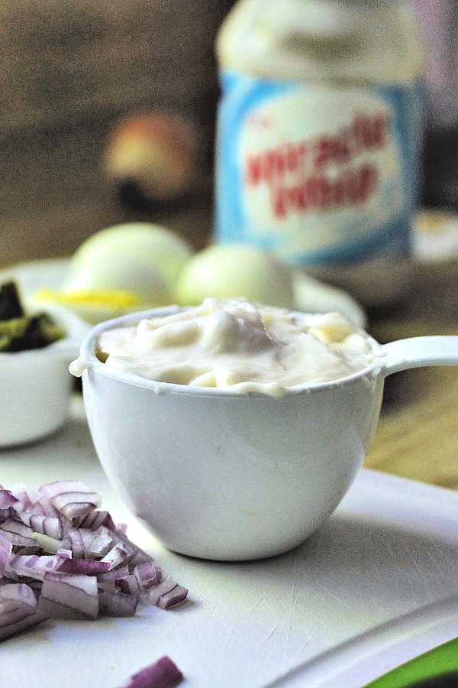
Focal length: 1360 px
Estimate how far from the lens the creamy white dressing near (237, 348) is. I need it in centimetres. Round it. The camera is 34 centimetres from the creamy white dressing near (237, 348).
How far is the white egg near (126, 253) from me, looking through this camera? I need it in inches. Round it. Around 20 inches.
